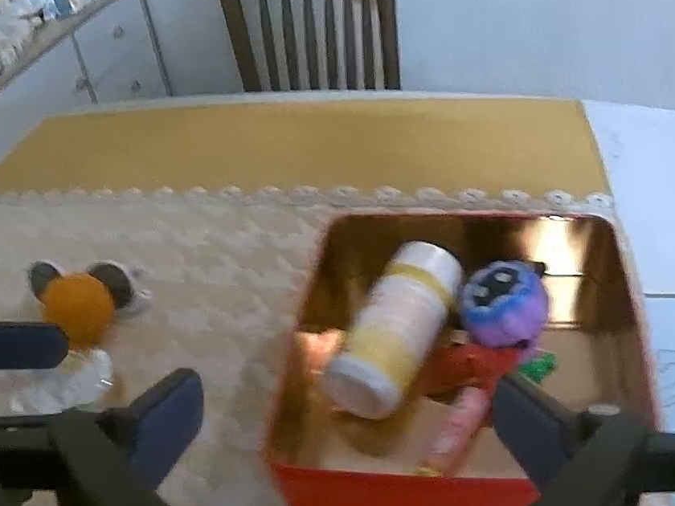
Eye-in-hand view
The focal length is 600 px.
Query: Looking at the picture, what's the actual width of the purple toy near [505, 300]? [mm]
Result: 51
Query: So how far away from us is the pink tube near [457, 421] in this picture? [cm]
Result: 29.6
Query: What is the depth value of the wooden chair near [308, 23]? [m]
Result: 1.215
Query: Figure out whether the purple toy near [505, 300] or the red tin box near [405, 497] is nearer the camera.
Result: red tin box
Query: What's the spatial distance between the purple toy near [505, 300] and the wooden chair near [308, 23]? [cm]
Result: 104.1
